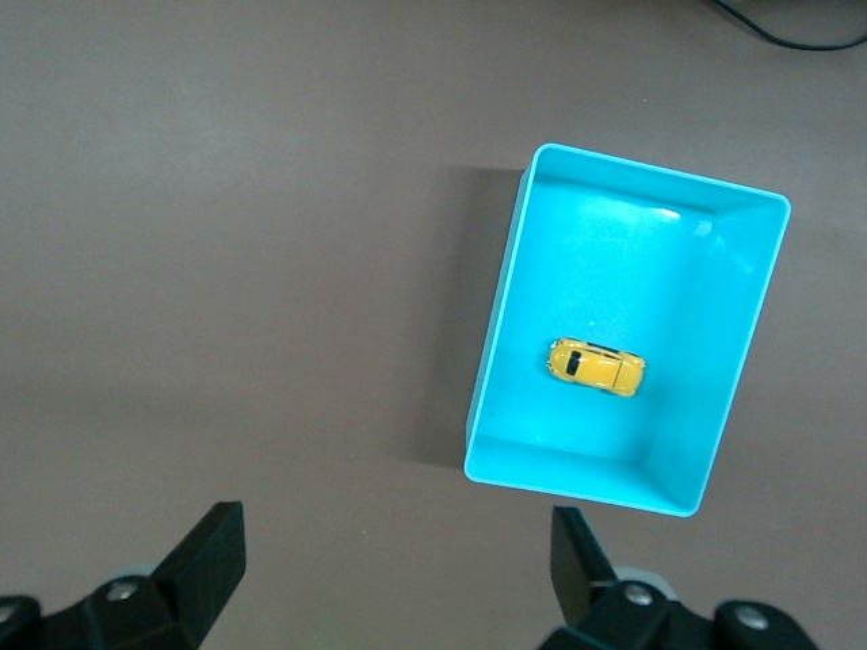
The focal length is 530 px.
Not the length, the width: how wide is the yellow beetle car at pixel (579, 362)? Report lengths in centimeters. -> Roughly 4.4 cm
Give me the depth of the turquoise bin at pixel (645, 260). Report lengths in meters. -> Roughly 0.574 m
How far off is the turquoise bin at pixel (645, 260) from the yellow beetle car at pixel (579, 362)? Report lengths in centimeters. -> Roughly 13.8 cm
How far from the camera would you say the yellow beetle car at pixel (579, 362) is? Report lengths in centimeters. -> Roughly 55.0 cm
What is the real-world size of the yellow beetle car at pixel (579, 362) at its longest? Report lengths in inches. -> Roughly 3.9 in
